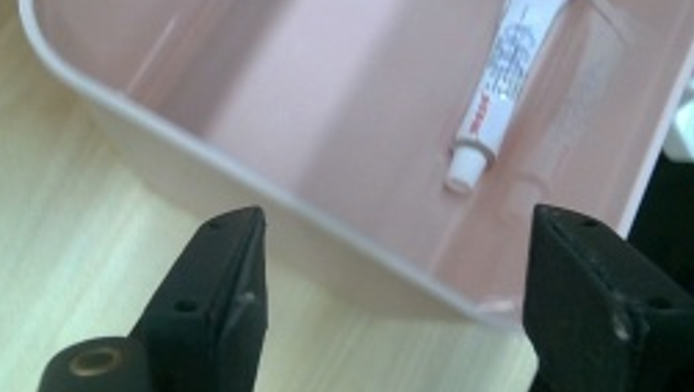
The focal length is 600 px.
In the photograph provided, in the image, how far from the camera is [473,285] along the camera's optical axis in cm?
25.7

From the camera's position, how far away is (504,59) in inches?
11.22

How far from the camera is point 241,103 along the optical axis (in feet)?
0.885

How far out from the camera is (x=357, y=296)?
24.4cm

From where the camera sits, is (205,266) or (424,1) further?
(424,1)

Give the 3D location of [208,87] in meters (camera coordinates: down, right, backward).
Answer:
(-0.048, -0.061, -0.268)

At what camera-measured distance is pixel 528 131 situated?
0.918ft

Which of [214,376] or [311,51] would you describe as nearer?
[214,376]

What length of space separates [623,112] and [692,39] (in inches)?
1.14

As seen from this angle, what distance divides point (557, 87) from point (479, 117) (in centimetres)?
4.4

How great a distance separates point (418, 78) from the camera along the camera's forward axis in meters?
0.290

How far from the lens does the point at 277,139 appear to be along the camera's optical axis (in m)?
0.270

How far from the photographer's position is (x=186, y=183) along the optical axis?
0.197 meters

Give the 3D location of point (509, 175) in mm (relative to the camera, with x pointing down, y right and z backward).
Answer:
(-9, 74, -273)

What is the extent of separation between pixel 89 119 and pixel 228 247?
0.635 ft

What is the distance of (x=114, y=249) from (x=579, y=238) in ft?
0.677

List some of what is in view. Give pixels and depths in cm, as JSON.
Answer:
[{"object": "small white tube", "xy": [507, 72], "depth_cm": 28.2}]

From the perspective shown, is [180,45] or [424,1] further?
[424,1]
